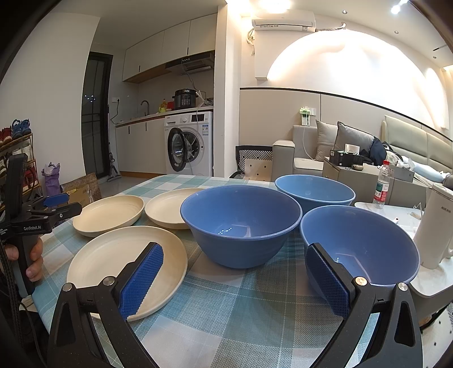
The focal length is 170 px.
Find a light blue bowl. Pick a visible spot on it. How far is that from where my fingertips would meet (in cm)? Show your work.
Where the fingertips would meet: at (235, 243), depth ≈ 12.9 cm
Light blue bowl: at (241, 225), depth ≈ 30.4 cm
Ahead = object depth - fingertip depth = 30.4 - 12.9 = 17.5 cm
Right of the fingertips ≈ 1.1 cm
Down from the fingertips ≈ 1.6 cm
Distance = √(ahead² + right² + down²) = √(17.5² + 1.1² + 1.6²) = 17.6 cm
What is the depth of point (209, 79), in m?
2.042
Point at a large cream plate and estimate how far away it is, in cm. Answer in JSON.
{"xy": [104, 256], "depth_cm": 21.7}
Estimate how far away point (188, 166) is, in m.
1.906
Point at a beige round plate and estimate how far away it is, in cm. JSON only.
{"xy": [104, 215], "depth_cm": 35.9}
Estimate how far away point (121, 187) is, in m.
2.000
